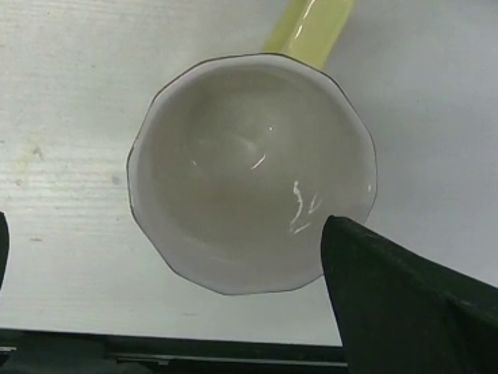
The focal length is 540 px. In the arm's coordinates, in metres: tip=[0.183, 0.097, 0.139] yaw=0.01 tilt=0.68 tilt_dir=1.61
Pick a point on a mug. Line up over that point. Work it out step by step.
Mug: at (253, 148)
Where the gripper would land: (168, 189)
Offset right in the image ≈ 0.043 m
Offset up in the image ≈ -0.001 m
Image right, in the arm's axes = (cos(yaw), sin(yaw)) = (cos(0.01), sin(0.01)) = (1.000, 0.010)
Image up, in the arm's axes = (-sin(yaw), cos(yaw)) = (-0.010, 1.000)
Move = offset right * image right + offset up * image up = 0.043 * (1.000, 0.010) + (-0.001) * (-0.010, 1.000) = (0.043, -0.001) m
Goal = tip + move = (0.183, 0.097) + (0.043, -0.001) = (0.226, 0.096) m
Length of the move = sqrt(0.043^2 + (-0.001)^2) = 0.043 m
Already lined up (within 0.02 m)? 0.043 >= 0.02, so no
